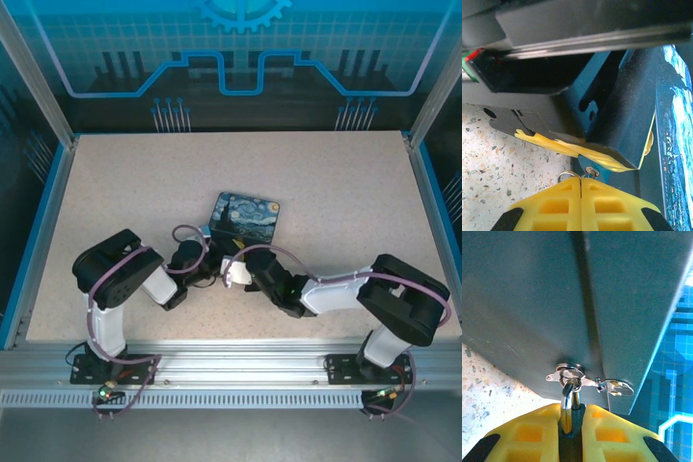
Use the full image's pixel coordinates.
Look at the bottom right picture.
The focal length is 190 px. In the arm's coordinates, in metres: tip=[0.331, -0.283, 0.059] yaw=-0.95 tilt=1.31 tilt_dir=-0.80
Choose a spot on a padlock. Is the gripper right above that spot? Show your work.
Padlock: at (567, 400)
Where the gripper would land: (490, 399)
Error right in the image ≈ -0.011 m, after correcting for the viewing angle (in raw pixels, the point is right of the landing spot)
Error up in the image ≈ 0.016 m
Image right, in the arm's axes = (cos(yaw), sin(yaw)) = (cos(-0.95), sin(-0.95)) = (0.582, -0.813)
Image up, in the arm's axes = (-sin(yaw), cos(yaw)) = (0.813, 0.582)
Move = error right × image right + error up × image up = -0.011 × (0.582, -0.813) + 0.016 × (0.813, 0.582) = (0.007, 0.018) m
Target = tip + move = (0.331, -0.283) + (0.007, 0.018) = (0.338, -0.265) m
Length of the move = √(0.007² + 0.018²) = 0.019 m
Lined up (within 0.02 m)? 0.019 < 0.02, so yes
